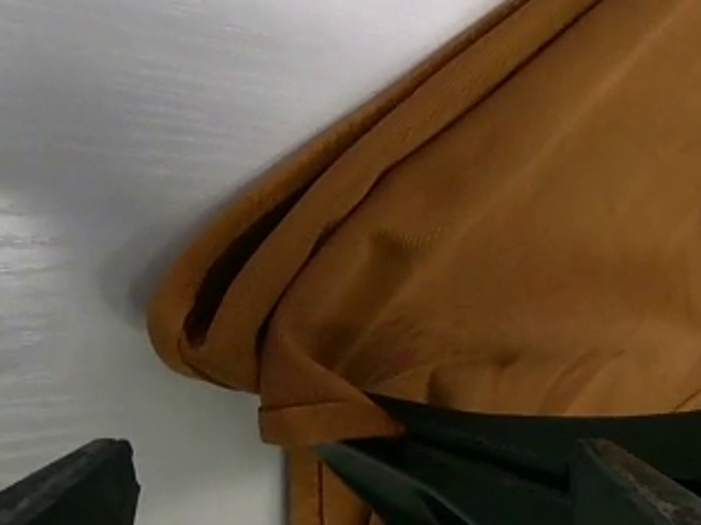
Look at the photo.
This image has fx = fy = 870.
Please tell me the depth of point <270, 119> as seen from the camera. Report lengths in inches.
7.4 inches

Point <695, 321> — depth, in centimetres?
36.9 centimetres

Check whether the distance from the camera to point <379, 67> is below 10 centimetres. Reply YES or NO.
NO

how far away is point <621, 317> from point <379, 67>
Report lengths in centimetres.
16.3 centimetres

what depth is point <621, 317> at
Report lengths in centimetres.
31.8 centimetres

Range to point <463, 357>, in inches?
10.3 inches

